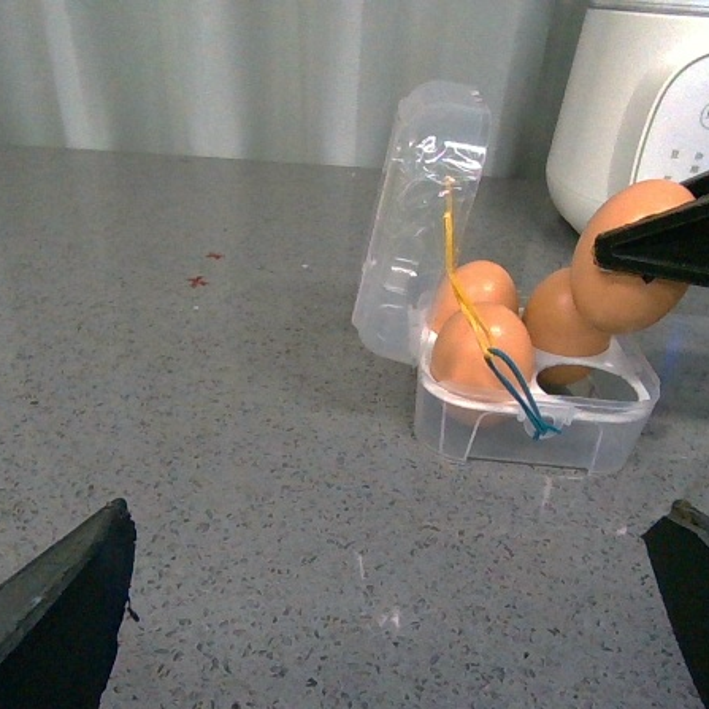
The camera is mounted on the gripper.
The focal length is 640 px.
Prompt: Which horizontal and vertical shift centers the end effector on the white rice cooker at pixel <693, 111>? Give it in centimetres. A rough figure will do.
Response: right: 22cm, up: 2cm

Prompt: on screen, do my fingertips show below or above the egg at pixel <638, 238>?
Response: below

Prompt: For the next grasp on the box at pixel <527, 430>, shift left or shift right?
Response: right

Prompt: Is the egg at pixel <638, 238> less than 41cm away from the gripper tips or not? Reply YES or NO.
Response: YES

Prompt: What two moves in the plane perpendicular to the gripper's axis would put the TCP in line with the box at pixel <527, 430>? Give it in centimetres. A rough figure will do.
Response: right: 7cm, down: 7cm

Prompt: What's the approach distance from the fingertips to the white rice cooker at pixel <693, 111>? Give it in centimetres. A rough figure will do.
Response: 36cm

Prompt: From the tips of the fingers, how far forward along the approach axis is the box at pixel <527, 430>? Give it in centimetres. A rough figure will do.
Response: 13cm

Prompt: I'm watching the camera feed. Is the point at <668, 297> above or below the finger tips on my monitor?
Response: above

